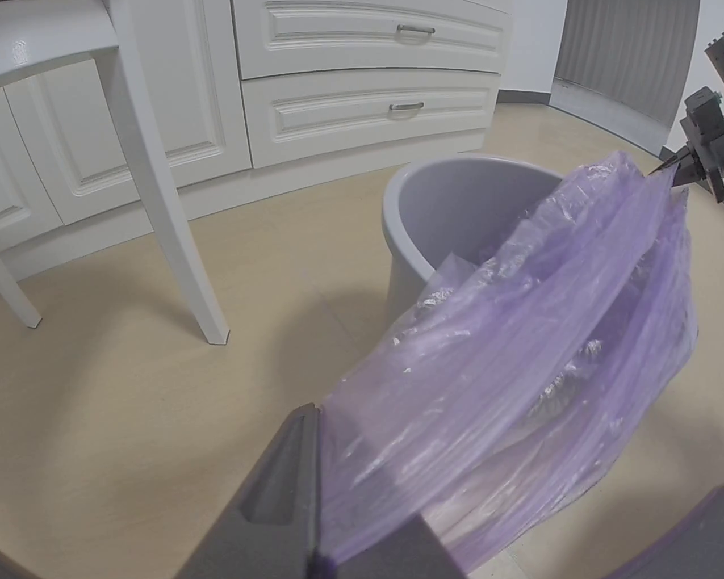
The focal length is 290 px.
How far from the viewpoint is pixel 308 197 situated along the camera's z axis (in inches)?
24.97

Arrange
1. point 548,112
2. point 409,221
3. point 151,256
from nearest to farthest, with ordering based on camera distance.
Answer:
point 409,221 → point 151,256 → point 548,112

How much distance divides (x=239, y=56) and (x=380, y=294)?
1.550 ft

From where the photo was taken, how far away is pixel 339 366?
36.2 cm

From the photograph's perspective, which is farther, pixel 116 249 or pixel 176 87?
pixel 116 249

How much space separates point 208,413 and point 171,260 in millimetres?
180

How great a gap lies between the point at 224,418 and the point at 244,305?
0.564 ft

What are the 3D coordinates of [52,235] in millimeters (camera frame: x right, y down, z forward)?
(-597, -92, 374)

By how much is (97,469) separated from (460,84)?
1071 mm

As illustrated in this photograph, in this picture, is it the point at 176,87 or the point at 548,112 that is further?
the point at 548,112

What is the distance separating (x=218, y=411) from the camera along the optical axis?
0.989 ft

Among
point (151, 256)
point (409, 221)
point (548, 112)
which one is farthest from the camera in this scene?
point (548, 112)

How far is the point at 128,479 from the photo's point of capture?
0.744 ft

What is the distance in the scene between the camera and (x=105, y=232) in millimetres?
448

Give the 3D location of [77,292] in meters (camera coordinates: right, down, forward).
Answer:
(-0.513, 0.018, 0.386)

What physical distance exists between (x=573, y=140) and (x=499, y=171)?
1495 millimetres

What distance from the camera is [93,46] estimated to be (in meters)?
0.092

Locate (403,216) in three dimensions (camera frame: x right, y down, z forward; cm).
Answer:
(3.0, -5.1, 20.5)

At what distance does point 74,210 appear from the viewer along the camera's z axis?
0.373 m

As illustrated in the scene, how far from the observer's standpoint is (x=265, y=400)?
0.321 metres

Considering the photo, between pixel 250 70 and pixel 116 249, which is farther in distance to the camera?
pixel 116 249

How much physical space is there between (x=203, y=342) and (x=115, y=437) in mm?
167

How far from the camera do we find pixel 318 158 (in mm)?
625
